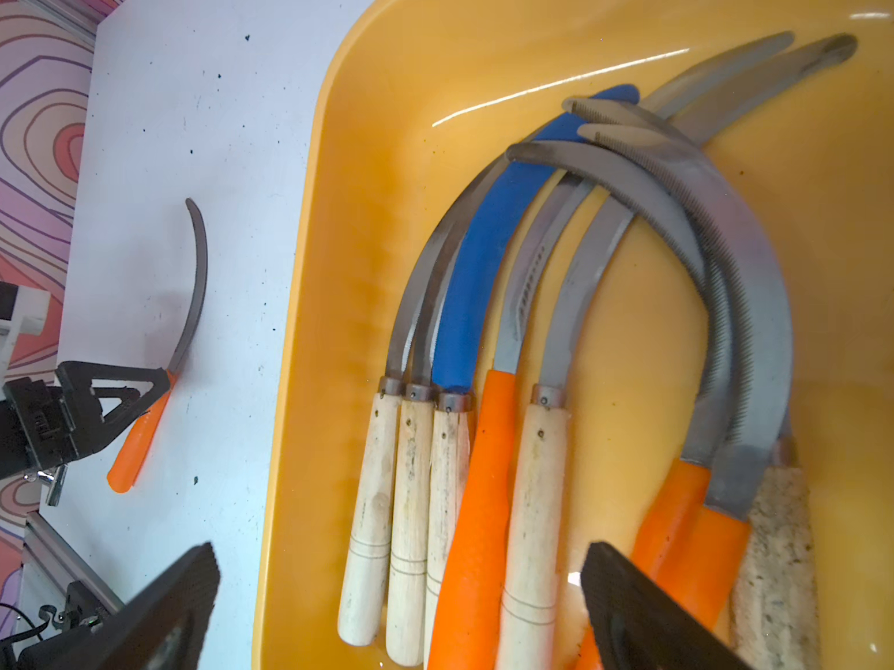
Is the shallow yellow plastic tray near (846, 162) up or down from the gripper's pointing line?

up

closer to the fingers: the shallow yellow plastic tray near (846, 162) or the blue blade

the blue blade

